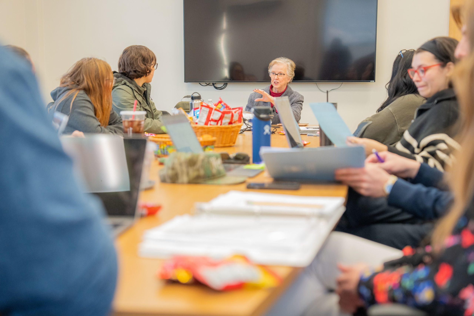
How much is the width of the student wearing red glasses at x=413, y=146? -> approx. 1.2 ft
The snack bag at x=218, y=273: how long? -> approx. 0.8 ft
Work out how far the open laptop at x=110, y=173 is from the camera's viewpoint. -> approx. 5.9 ft
